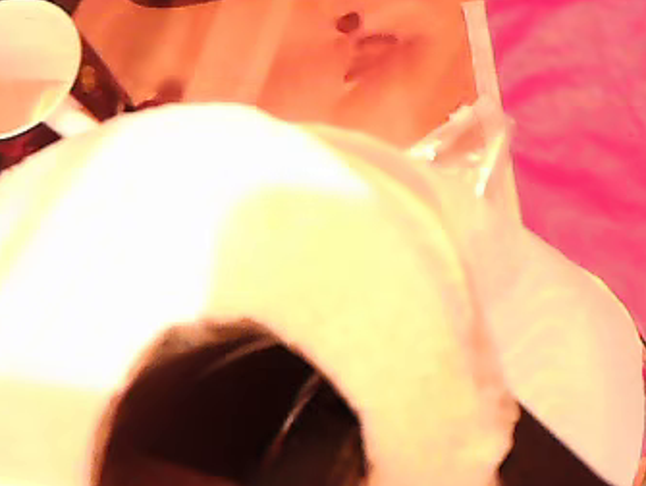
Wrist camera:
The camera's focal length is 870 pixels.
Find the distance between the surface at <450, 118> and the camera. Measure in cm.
It's 47.5 centimetres away.
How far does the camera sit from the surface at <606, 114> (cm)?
Roughly 45.3 centimetres from the viewpoint.
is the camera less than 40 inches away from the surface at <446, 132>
yes
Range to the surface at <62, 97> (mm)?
About 447 millimetres.
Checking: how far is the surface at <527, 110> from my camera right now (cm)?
I'd say 46.5 centimetres.
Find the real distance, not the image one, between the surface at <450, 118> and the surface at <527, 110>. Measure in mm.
Straight line: 42 millimetres.
